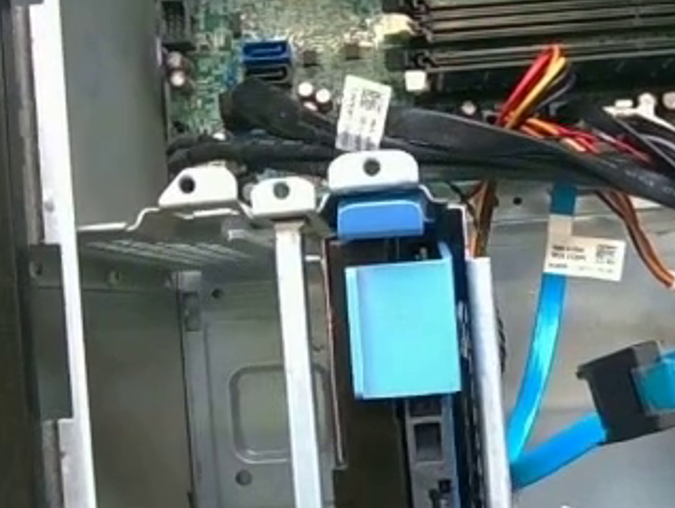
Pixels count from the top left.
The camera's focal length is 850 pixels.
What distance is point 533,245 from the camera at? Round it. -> 31 centimeters
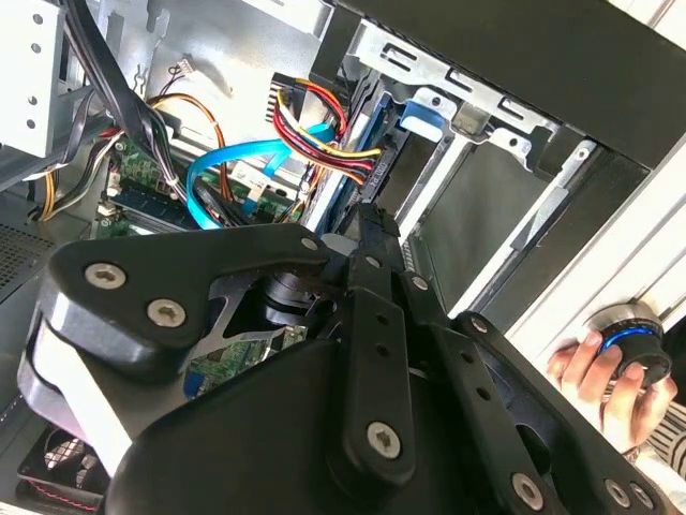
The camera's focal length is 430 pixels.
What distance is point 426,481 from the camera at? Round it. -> 7 centimeters
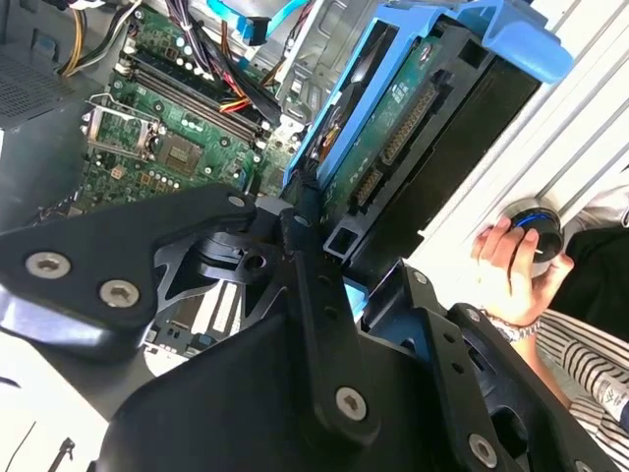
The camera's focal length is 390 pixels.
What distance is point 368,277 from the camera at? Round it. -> 13 centimeters
